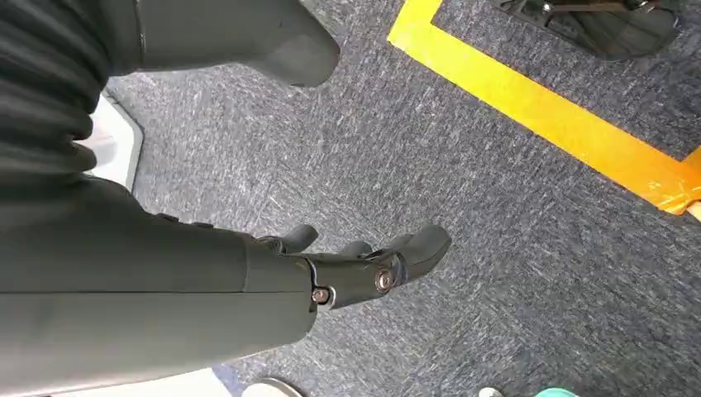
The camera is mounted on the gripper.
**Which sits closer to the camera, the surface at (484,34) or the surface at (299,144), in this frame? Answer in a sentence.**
Looking at the surface at (484,34) and the surface at (299,144), the camera sits closer to the surface at (484,34).

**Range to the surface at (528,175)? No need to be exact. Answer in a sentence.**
Looking through the camera, the surface at (528,175) is about 533 millimeters away.

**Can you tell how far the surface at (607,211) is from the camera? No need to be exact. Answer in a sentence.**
The camera's distance to the surface at (607,211) comes out to 489 millimeters.

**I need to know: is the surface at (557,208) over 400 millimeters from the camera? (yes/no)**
yes

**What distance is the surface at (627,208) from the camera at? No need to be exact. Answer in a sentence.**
Looking through the camera, the surface at (627,208) is about 476 millimeters away.

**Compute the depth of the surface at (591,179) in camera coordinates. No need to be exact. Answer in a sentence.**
In camera coordinates, the surface at (591,179) has a depth of 491 millimeters.

